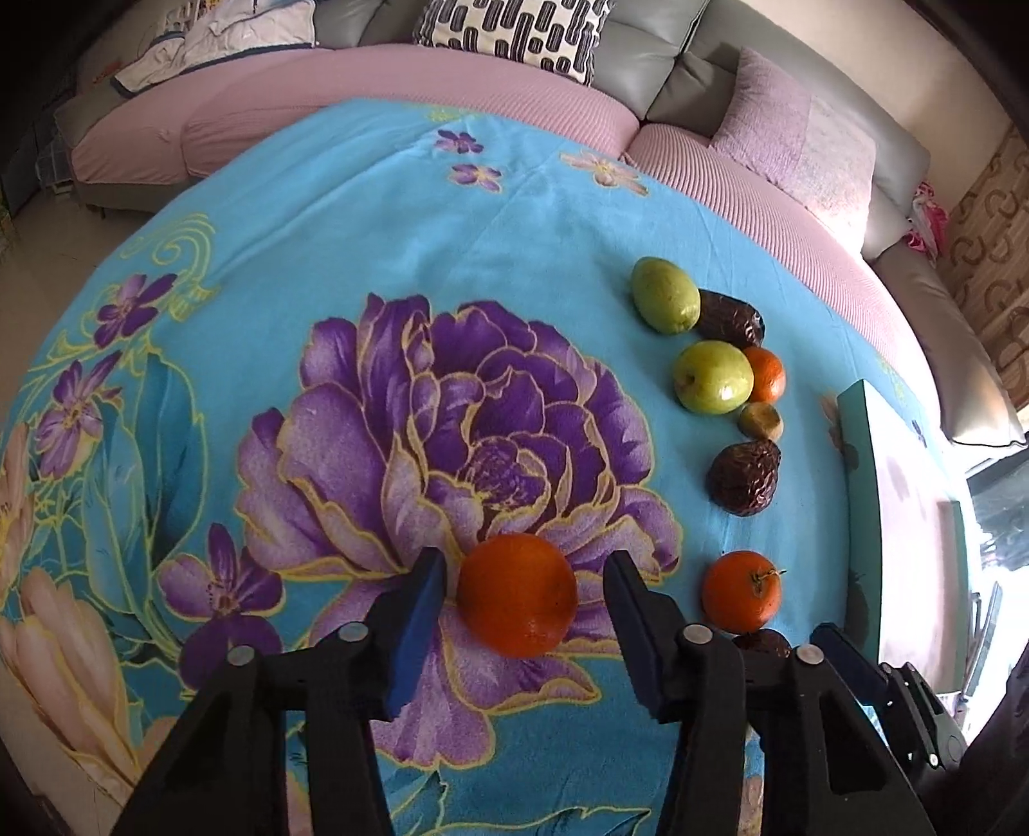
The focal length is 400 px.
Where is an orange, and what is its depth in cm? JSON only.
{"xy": [516, 584], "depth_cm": 10.5}
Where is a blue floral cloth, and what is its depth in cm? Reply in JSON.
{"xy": [377, 343], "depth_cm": 15.0}
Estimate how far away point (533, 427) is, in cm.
15.5
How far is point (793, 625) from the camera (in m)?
0.15
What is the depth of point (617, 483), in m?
0.16
